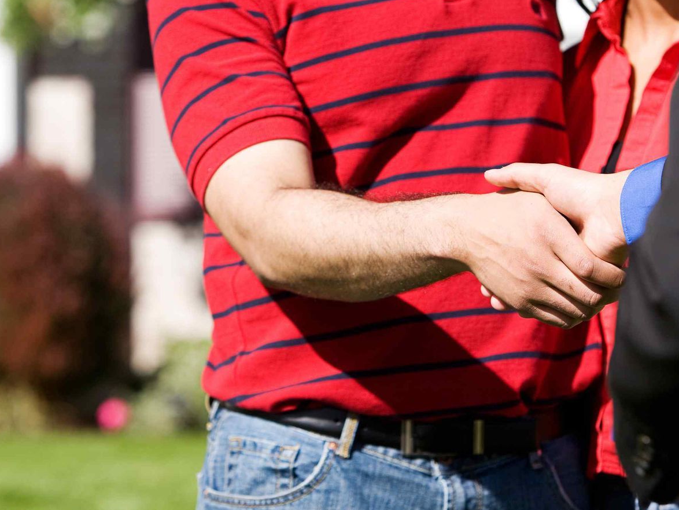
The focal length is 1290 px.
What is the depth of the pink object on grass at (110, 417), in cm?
721.1
